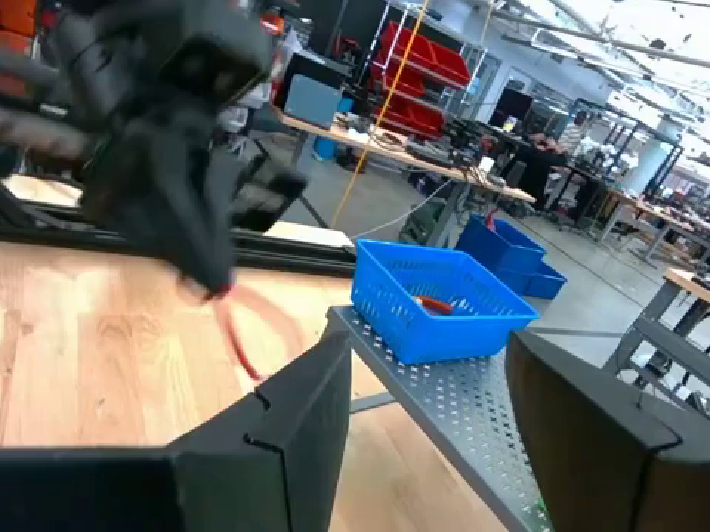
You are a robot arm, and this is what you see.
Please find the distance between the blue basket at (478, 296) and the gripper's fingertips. My estimate: 398 mm.
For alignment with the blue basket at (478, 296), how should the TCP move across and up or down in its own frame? It's 89 mm right and 146 mm down.
